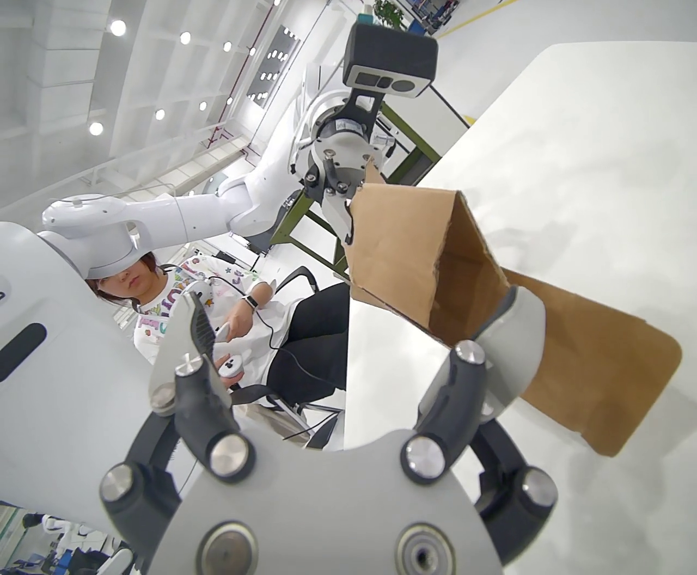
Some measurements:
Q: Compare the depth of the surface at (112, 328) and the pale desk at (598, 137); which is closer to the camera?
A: the pale desk at (598, 137)
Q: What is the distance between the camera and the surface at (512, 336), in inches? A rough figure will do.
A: approx. 3 in
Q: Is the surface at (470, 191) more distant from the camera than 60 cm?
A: no
